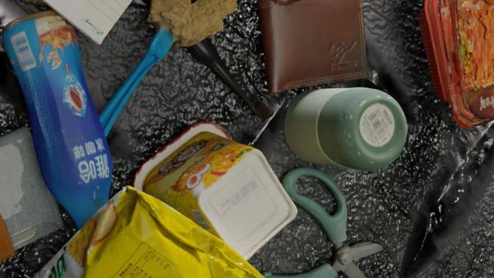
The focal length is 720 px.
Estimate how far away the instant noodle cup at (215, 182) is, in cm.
67.6
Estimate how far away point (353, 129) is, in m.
0.704
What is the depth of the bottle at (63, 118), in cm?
64.4
